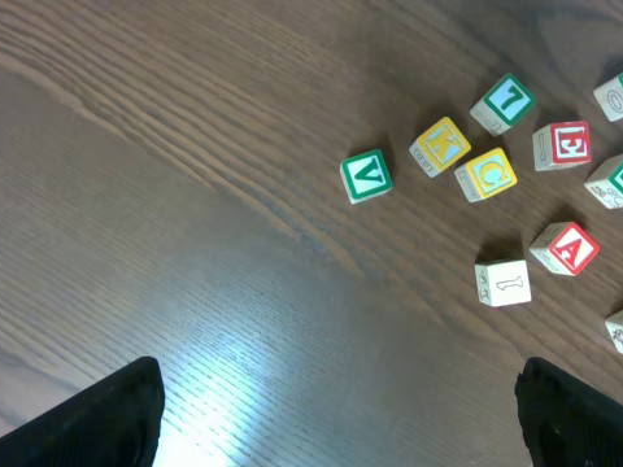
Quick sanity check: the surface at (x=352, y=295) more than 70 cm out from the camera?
no

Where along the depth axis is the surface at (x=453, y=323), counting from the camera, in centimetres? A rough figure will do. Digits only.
33

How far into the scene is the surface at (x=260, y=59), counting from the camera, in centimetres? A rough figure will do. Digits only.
34

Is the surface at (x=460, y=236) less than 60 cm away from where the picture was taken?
yes

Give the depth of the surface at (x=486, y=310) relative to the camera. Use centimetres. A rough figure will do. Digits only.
33

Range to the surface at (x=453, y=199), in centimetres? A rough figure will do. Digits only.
33

